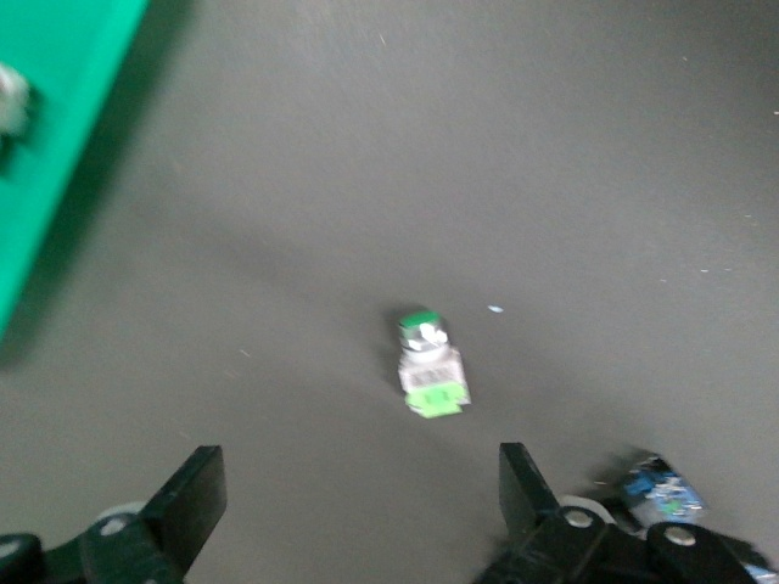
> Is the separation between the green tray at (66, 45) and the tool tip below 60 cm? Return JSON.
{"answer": true}
